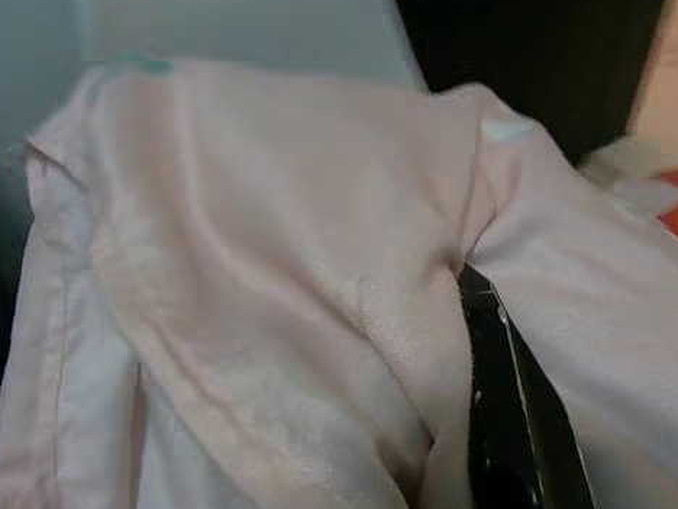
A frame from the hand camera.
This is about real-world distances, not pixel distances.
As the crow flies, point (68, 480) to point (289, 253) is 7.2 centimeters.
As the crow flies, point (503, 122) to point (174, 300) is 8.7 centimeters.
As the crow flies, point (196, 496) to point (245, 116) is 6.9 centimeters.
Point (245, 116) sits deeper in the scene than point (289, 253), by 2.1 centimeters.
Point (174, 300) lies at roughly 9.2 centimeters from the camera.
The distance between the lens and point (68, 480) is 12.7 centimeters.
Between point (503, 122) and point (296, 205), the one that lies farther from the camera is point (503, 122).
